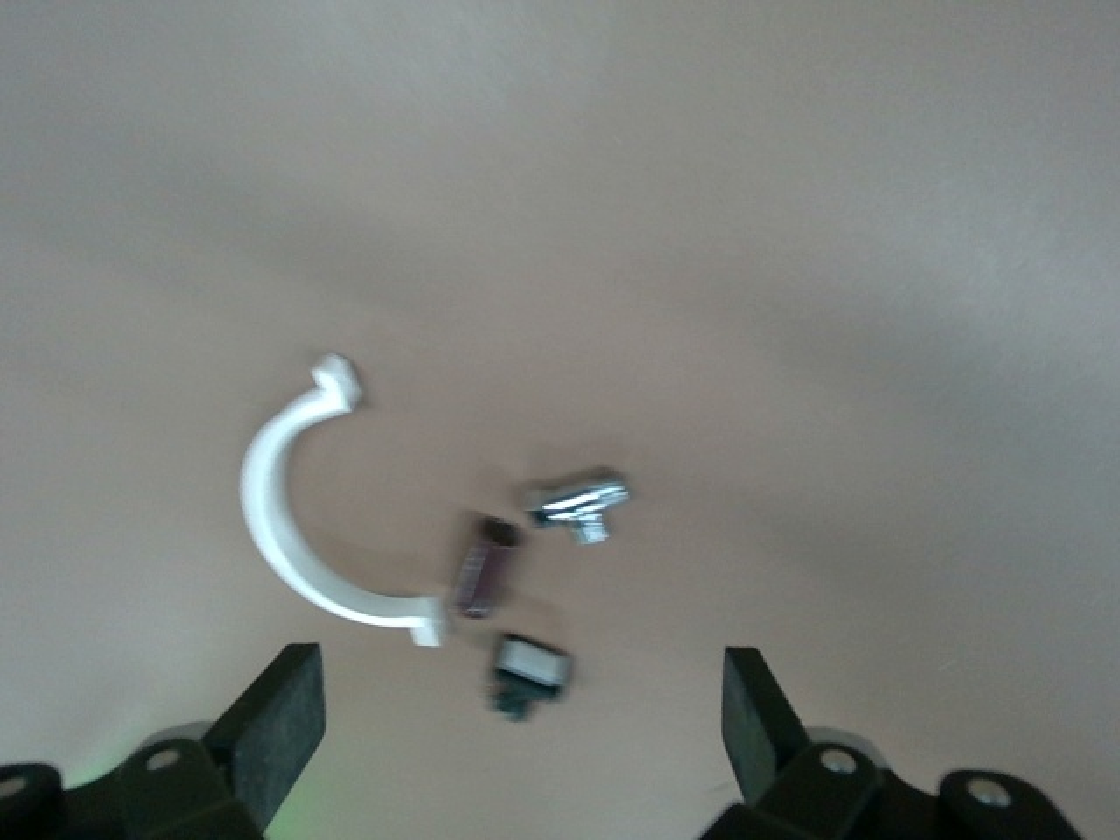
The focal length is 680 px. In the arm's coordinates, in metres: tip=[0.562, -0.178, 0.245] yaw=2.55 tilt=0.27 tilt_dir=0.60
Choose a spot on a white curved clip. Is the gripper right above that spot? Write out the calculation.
White curved clip: at (282, 515)
Where the gripper would land: (589, 390)
Gap right in the image ≈ -0.207 m
Gap up in the image ≈ -0.088 m
Image right, in the arm's axes = (cos(yaw), sin(yaw)) = (cos(2.55), sin(2.55)) = (-0.830, 0.558)
Image up, in the arm's axes = (-sin(yaw), cos(yaw)) = (-0.558, -0.830)
Move = gap right · image right + gap up · image up = -0.207 · (-0.830, 0.558) + (-0.088) · (-0.558, -0.830) = (0.221, -0.042) m
Goal = tip + move = (0.562, -0.178) + (0.221, -0.042) = (0.783, -0.220) m
Length of the move = √(0.221² + (-0.042)²) = 0.225 m
Lined up (within 0.02 m)? 0.225 ≥ 0.02, so no
